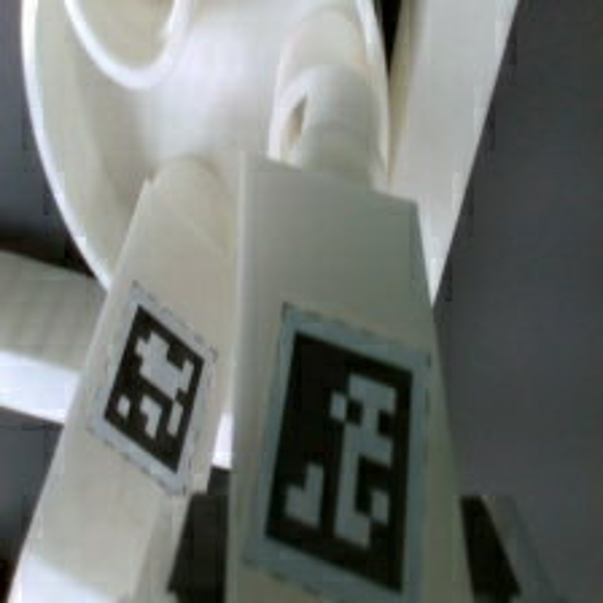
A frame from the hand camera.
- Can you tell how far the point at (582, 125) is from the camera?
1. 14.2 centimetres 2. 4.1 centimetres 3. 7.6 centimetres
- 1
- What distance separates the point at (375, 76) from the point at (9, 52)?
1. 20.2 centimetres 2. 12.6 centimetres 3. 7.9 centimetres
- 2
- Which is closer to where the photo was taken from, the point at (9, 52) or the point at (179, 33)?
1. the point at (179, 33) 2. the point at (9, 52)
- 1
